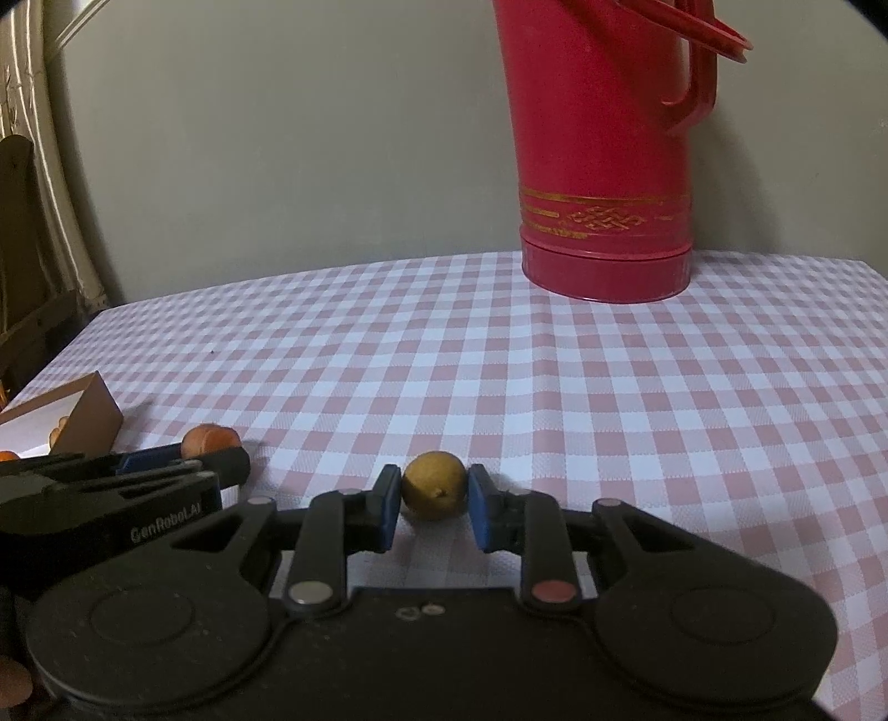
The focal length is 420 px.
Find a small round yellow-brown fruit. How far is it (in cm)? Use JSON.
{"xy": [433, 484], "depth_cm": 13.0}
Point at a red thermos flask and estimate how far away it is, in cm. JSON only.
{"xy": [603, 98], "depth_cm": 20.2}
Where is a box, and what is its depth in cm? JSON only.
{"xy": [94, 424], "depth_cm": 21.0}
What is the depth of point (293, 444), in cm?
20.9
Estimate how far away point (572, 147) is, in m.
0.235
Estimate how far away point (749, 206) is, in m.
0.320
